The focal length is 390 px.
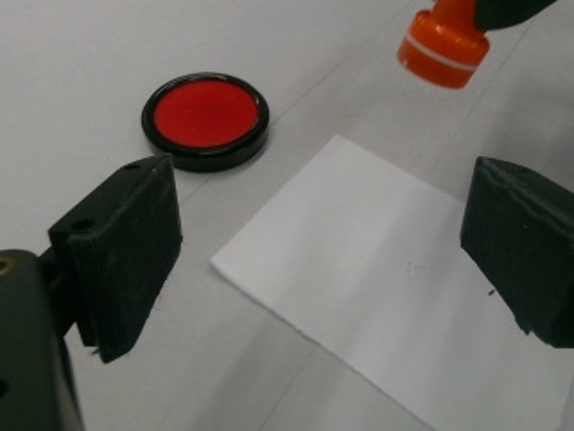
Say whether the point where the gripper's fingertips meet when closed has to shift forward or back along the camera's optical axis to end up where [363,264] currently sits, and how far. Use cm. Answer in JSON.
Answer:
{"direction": "forward", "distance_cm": 7.1}

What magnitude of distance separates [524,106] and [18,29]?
35.0 cm

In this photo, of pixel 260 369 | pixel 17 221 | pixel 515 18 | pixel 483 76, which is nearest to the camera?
pixel 515 18

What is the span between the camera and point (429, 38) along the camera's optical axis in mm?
117

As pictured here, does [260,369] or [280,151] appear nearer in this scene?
[260,369]

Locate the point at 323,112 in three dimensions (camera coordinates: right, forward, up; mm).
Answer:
(23, 239, 63)

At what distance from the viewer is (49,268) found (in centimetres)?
6.9

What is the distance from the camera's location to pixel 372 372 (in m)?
0.151

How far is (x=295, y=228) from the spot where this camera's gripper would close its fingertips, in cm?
8.1

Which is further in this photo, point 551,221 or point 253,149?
point 253,149

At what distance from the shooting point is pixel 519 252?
0.074m

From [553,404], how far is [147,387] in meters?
0.155

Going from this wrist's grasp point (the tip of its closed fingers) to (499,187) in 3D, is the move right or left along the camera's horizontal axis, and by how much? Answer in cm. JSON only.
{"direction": "right", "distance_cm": 3.5}

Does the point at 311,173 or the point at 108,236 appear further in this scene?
the point at 311,173

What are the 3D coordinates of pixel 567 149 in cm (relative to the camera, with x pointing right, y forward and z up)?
(17.3, 23.3, 4.0)

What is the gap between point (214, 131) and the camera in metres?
0.207

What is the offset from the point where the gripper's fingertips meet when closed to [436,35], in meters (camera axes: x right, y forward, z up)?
(0.038, 0.009, 0.050)

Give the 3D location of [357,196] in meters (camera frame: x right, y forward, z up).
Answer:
(0.037, 0.202, 0.010)

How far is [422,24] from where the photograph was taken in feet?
0.388

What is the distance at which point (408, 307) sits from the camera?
0.549 feet

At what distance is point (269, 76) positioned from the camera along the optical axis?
257 mm

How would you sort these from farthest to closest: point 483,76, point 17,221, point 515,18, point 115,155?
point 483,76 > point 115,155 > point 17,221 > point 515,18

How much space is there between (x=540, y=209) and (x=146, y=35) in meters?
0.284

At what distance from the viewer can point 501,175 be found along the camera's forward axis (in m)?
0.077

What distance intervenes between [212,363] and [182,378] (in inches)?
0.47

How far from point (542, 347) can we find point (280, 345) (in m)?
0.110

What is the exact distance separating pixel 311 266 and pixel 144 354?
77mm
